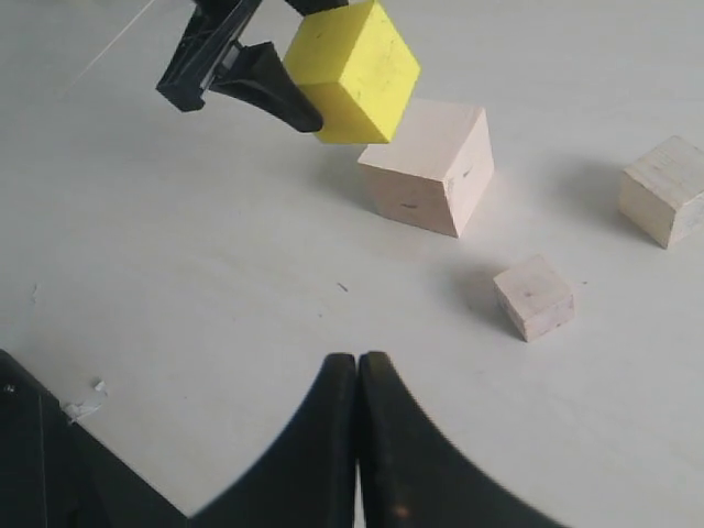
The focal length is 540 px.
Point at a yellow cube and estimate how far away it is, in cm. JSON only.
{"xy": [348, 59], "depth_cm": 31.5}
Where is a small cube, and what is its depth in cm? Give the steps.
Location: (661, 197)
Edge pixels: (644, 156), (694, 229)
Apparent size = sqrt((694 - 644)^2 + (229 - 156)^2) = 88 px
Actual size: about 6.5 cm
Depth = focal length * actual size / apparent size = 540 * 6.5 / 88 = 39.9 cm
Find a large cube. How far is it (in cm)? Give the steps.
Location: (426, 178)
Edge pixels: (409, 223), (444, 102)
Apparent size = sqrt((444 - 409)^2 + (223 - 102)^2) = 126 px
Actual size: about 10.8 cm
Depth = focal length * actual size / apparent size = 540 * 10.8 / 126 = 46.3 cm
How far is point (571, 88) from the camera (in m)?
0.527
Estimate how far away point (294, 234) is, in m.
0.543
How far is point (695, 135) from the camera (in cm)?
45.4
